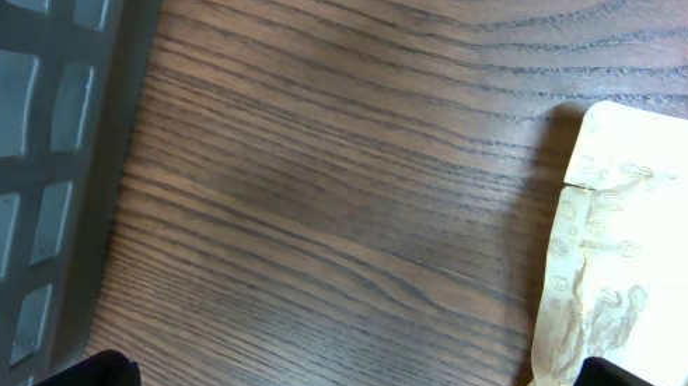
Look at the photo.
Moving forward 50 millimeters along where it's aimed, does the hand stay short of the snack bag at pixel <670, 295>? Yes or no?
no

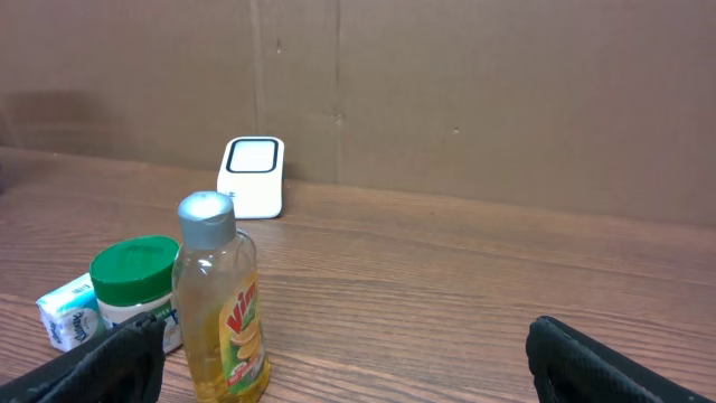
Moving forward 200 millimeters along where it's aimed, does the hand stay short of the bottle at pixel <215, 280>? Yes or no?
no

